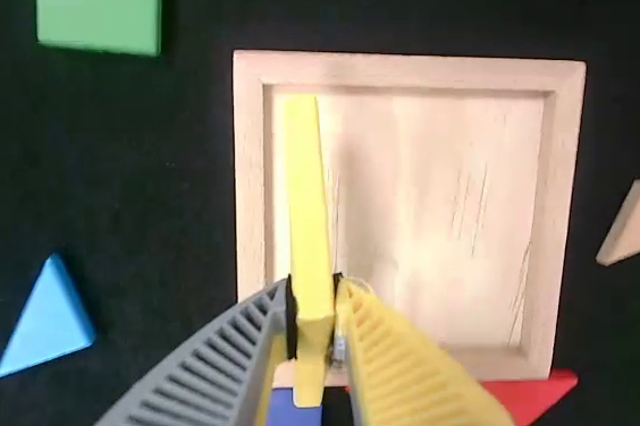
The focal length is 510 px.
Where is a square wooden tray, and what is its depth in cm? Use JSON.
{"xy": [409, 62], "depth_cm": 17.2}
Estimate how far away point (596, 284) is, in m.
0.199
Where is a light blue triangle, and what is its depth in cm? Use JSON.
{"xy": [47, 320], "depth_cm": 17.4}
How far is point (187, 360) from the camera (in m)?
0.097
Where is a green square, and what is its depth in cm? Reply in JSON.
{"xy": [98, 1], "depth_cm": 15.8}
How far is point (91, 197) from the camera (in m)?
0.174
